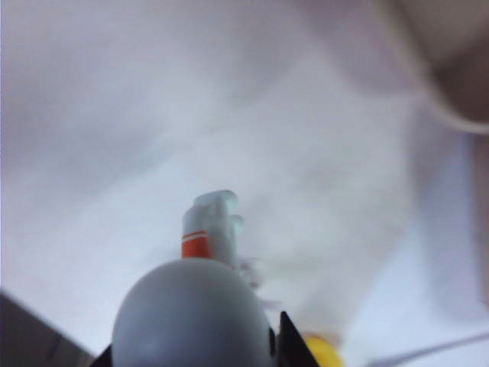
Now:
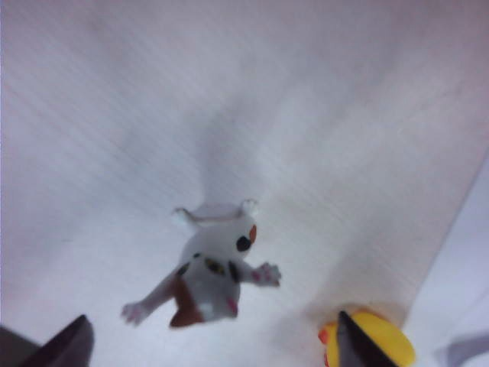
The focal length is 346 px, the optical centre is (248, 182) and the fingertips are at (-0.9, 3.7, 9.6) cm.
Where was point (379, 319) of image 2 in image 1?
[324, 343]
